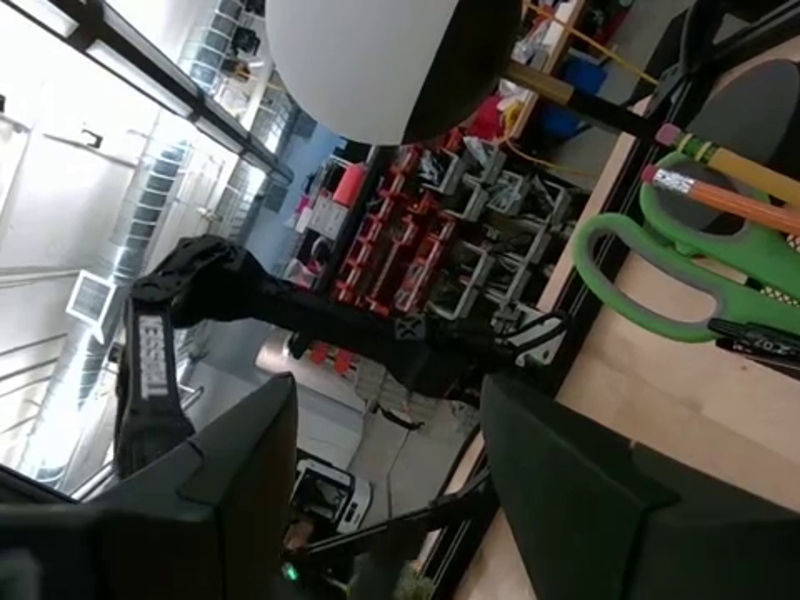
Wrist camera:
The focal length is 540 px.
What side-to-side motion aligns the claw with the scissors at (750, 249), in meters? It comes to 0.144 m right.
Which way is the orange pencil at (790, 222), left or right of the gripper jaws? Right, no doubt.
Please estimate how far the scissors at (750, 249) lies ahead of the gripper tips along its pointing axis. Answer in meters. The scissors at (750, 249): 0.099 m.
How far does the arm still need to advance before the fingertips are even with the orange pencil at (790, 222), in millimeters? 89 mm more.
